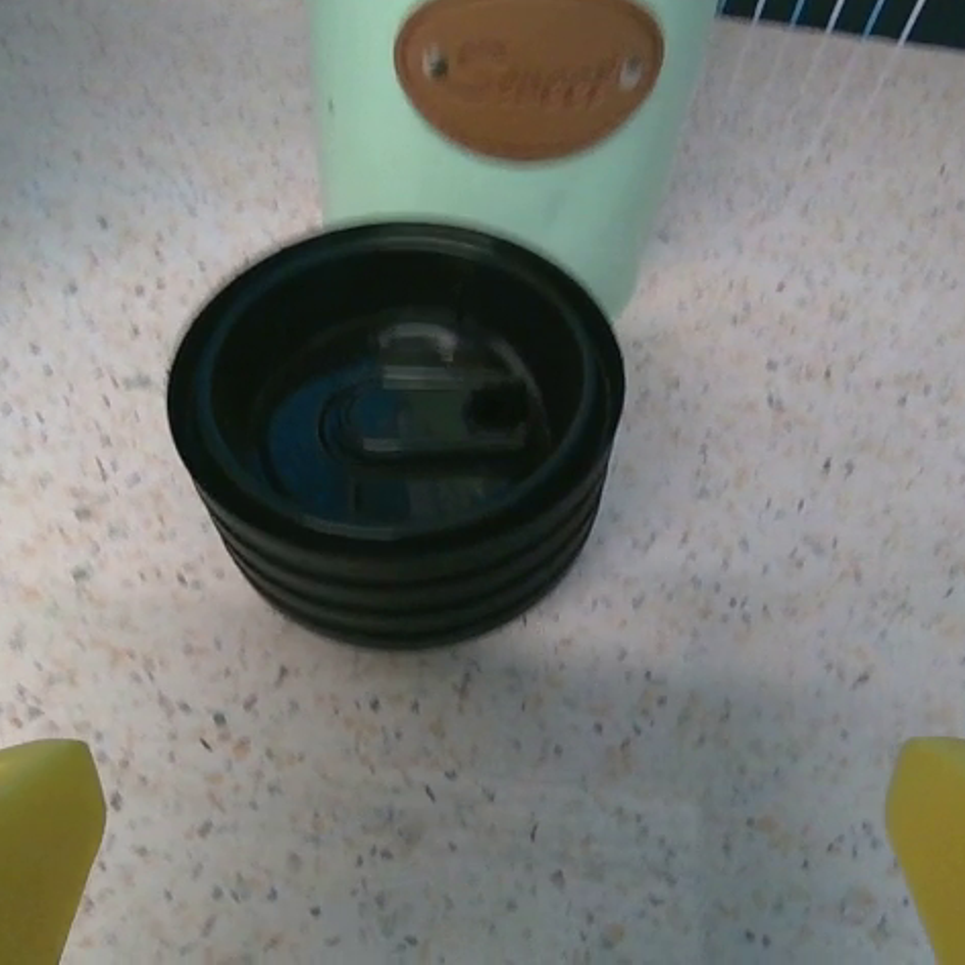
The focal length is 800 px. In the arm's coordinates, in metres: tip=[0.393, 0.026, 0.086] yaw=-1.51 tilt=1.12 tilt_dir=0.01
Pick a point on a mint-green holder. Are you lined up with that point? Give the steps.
Mint-green holder: at (519, 107)
Going straight down, the gripper lands at: (450, 905)
Error right in the picture ≈ 0.007 m
Error up in the picture ≈ 0.145 m
Picture right, in the arm's axes = (cos(yaw), sin(yaw)) = (cos(-1.51), sin(-1.51)) = (0.061, -0.998)
Picture up, in the arm's axes = (-sin(yaw), cos(yaw)) = (0.998, 0.061)
Move = error right · picture right + error up · picture up = 0.007 · (0.061, -0.998) + 0.145 · (0.998, 0.061) = (0.145, 0.002) m
Goal = tip + move = (0.393, 0.026) + (0.145, 0.002) = (0.538, 0.028) m
Distance to move = √(0.145² + 0.002²) = 0.145 m
Lined up (within 0.02 m)? 0.145 ≥ 0.02, so no
